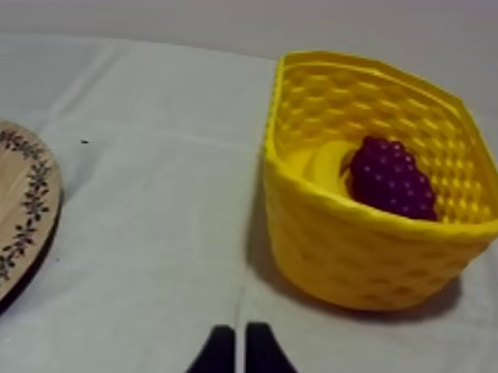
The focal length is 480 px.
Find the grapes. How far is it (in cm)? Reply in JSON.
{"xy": [392, 177], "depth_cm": 39.3}
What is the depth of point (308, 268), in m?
0.314
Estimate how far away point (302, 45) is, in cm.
61.3
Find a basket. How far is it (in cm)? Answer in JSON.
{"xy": [348, 257], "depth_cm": 28.8}
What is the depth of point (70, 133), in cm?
44.6
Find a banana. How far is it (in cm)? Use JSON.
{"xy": [322, 165], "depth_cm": 41.6}
